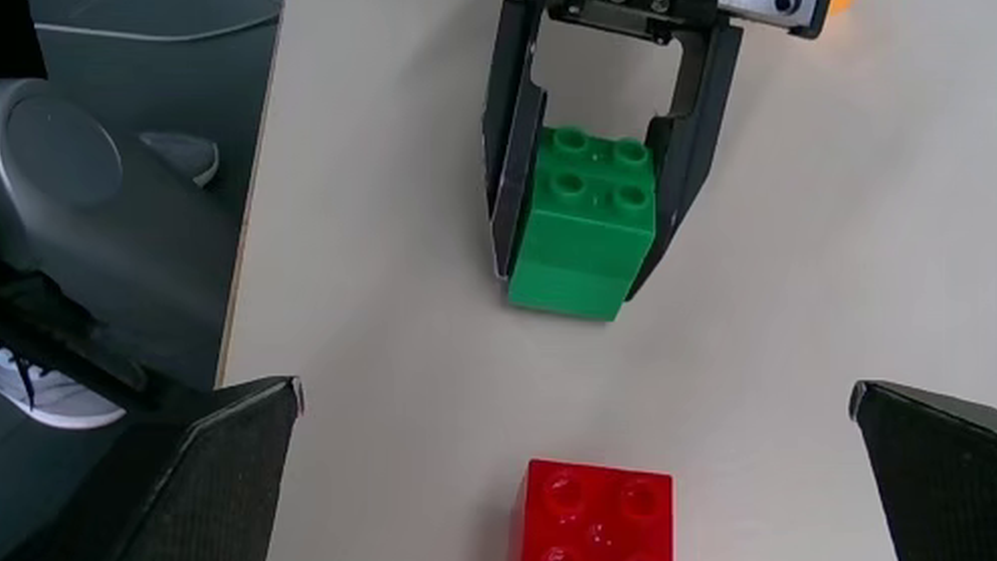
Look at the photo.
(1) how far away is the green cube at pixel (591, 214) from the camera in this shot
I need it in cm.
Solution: 18.7 cm
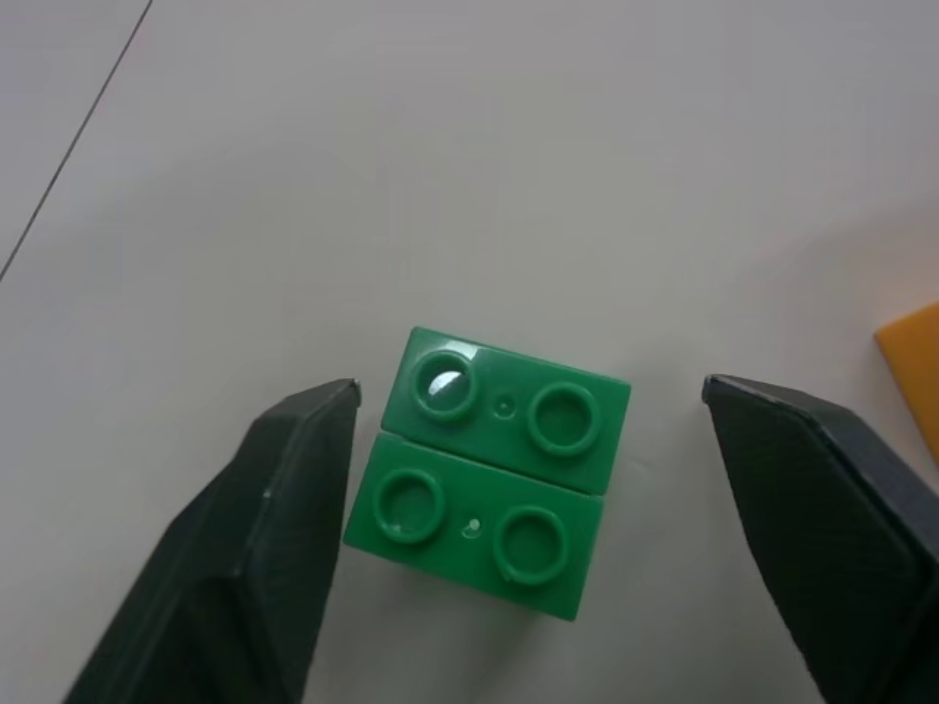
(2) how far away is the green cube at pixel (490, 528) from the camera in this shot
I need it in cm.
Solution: 8.6 cm
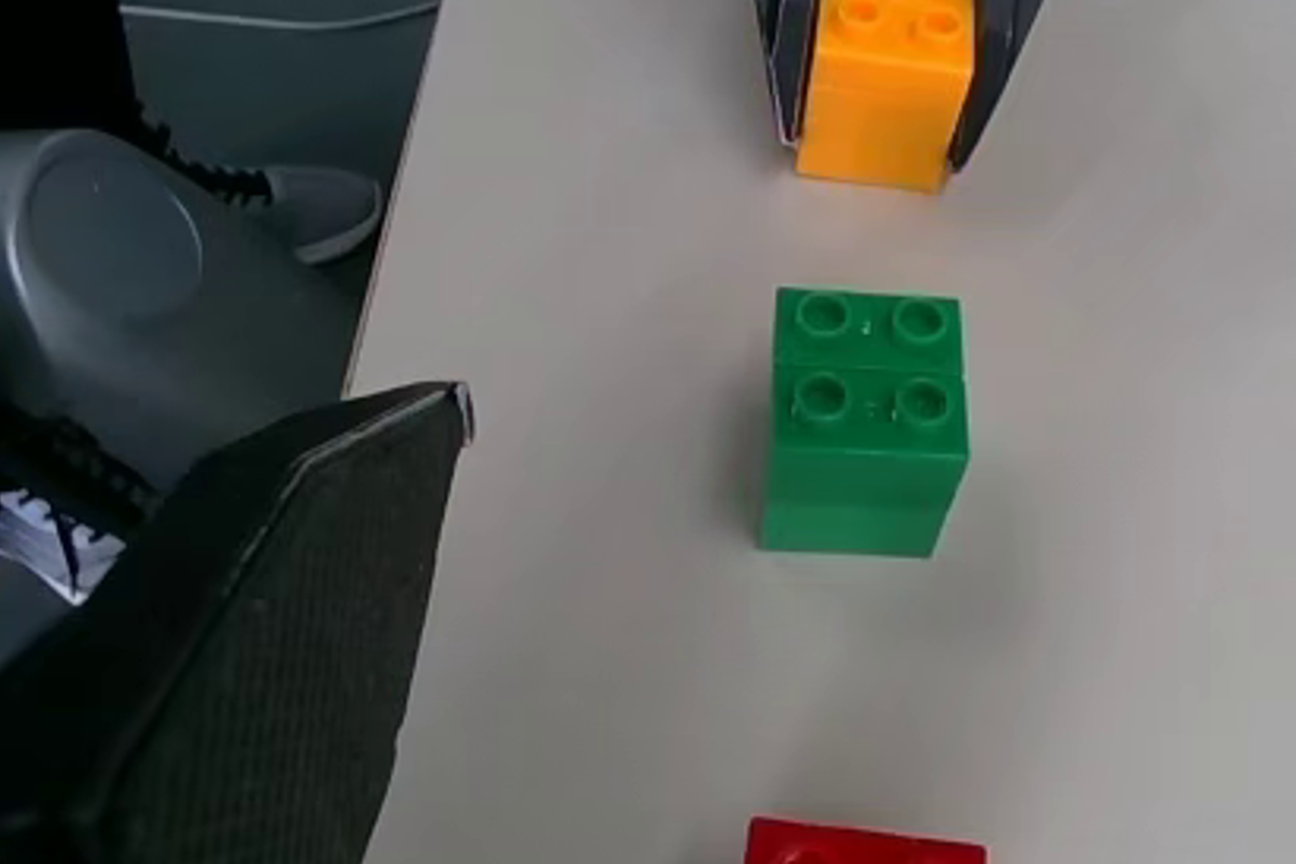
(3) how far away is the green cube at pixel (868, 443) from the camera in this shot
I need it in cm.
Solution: 18.9 cm
